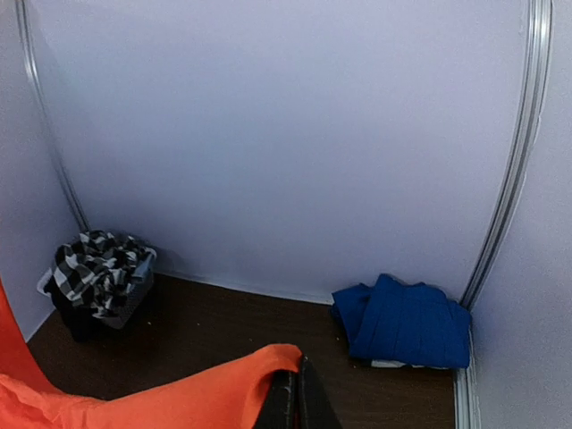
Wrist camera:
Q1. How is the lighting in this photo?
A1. The lighting is rather dim, with a cool bluish-purple tint on the walls.

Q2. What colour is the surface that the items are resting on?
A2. The surface is dark brown.

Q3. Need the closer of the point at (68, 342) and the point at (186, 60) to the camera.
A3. the point at (186, 60)

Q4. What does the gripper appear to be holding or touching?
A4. The gripper appears to be holding a piece of bright orange-red fabric.

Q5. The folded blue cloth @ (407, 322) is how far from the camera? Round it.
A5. roughly 57 centimeters

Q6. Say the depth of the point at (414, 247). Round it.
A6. roughly 62 centimeters

